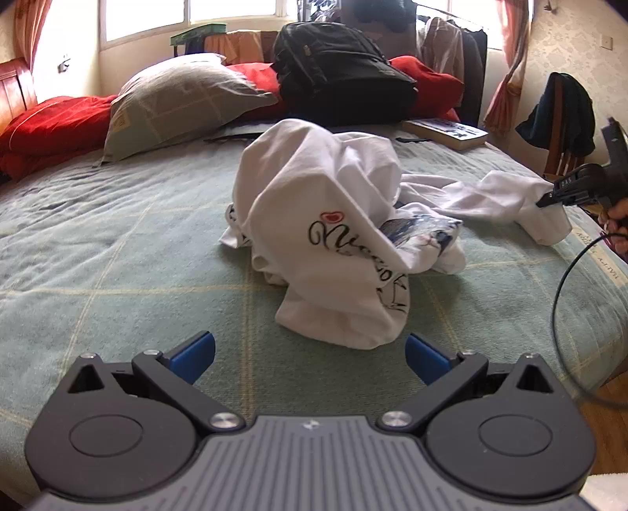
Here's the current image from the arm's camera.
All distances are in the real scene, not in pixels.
**What is the direct line distance between pixel (93, 300) and pixel (506, 247)?**
Roughly 0.463 m in a straight line.

**What is the direct line distance between pixel (218, 49) and pixel (358, 375)?**
Roughly 1.947 m in a straight line.

**What is the direct line distance between pixel (332, 67) and pixel (365, 394)?**
Roughly 0.668 m in a straight line.

**Give me the depth of pixel (358, 375).**
Roughly 0.186 m from the viewpoint.

